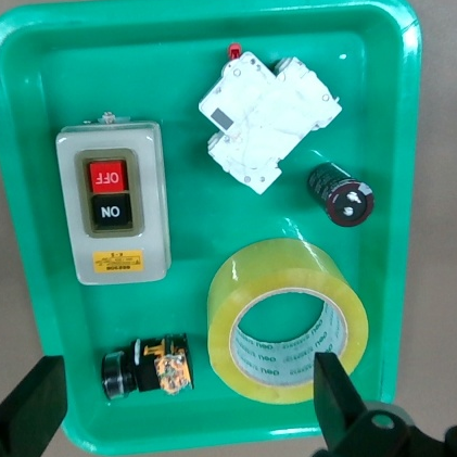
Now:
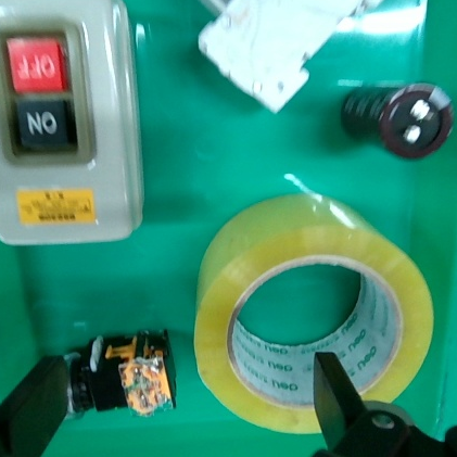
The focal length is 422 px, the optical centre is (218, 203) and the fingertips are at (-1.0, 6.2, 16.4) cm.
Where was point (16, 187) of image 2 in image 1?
[93, 250]
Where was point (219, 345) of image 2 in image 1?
[225, 345]
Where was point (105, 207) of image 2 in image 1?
[150, 261]
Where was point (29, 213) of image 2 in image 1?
[100, 266]
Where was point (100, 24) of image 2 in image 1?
[147, 150]
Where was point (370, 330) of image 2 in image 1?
[329, 333]
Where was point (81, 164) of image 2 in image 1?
[135, 235]
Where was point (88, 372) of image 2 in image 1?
[133, 365]
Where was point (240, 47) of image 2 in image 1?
[236, 155]
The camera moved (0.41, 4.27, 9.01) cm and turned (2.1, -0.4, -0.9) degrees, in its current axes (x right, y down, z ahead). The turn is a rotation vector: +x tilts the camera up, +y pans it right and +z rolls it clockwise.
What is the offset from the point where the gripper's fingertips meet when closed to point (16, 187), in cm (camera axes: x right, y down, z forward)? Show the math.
In image 1: (93, 250)
Lens distortion: small
With the camera's turn undone = (93, 250) rotated by (-2.1, 0.4, 0.9) degrees = (95, 264)
Shift in x = 95 − 16 = 79 px
Pixels from centre = 95 − 218 = -123 px
Depth = (focal length × move right − pixels from centre × move ahead) ÷ shift = (422 × 0.41 − (-123) × 9.01) ÷ 79 = (173.02 − (-1108.23)) ÷ 79 = 1281.25 ÷ 79 = 16.2 cm
Right of the camera = (x − centre x) × depth ÷ focal length = (16 − 218) × 16.2 ÷ 422 = -7.8 cm
Down from the camera = (y − centre y) × depth ÷ focal length = (187 − 203) × 16.2 ÷ 422 = -0.6 cm
From the fingertips = (right, down, depth) − fingertips = (-7.8, -0.6, 16.2) − (-1.0, 6.2, 16.4) = (-6.8, -6.8, -0.2) cm
Would closing now pinch that exact spot? no
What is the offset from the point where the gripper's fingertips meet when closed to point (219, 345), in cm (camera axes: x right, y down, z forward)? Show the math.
In image 1: (225, 345)
Lens distortion: small
With the camera's turn undone = (225, 345) rotated by (-2.1, 0.4, 0.9) degrees = (226, 363)
Shift in y = 363 − 345 = 18 px
Pixels from centre = 363 − 203 = 160 px
Depth = (focal length × move down − pixels from centre × move ahead) ÷ shift = (422 × 4.27 − 160 × 9.01) ÷ 18 = (1801.94 − 1441.6) ÷ 18 = 360.34 ÷ 18 = 20.0 cm
Right of the camera = (x − centre x) × depth ÷ focal length = (219 − 218) × 20.0 ÷ 422 = 0.0 cm
Down from the camera = (y − centre y) × depth ÷ focal length = (345 − 203) × 20.0 ÷ 422 = 6.7 cm
From the fingertips = (right, down, depth) − fingertips = (0.0, 6.7, 20.0) − (-1.0, 6.2, 16.4) = (1.0, 0.5, 3.6) cm
Would closing now pinch that exact spot? no
